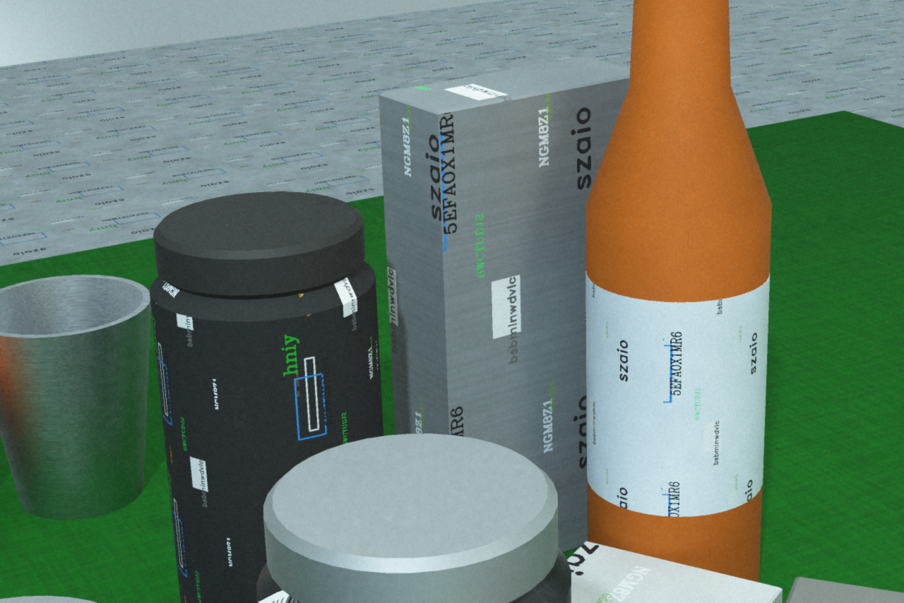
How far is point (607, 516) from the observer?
1.871ft

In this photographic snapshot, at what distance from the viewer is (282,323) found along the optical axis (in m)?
0.49

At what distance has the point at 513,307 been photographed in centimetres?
57.2

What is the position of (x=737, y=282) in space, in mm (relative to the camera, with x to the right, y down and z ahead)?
(90, -6, 533)

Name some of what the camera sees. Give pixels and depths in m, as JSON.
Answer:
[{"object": "cup", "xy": [75, 392], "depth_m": 0.631}]

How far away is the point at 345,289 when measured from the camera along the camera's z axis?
505mm

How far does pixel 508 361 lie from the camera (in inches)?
22.73

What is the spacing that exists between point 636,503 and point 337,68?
168.44 inches

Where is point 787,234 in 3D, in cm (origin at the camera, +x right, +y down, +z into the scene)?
(18.9, -3.8, 95.6)

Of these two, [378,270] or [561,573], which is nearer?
[561,573]

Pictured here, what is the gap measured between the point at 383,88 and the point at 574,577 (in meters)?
4.02

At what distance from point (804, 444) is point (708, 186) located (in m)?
0.21

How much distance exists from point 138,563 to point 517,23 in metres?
4.78

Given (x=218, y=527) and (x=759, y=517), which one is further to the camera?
(x=759, y=517)

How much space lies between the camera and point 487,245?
1.833 feet

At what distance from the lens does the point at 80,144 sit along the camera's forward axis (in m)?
4.06

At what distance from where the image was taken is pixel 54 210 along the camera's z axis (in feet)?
11.65

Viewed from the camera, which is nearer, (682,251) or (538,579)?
(538,579)
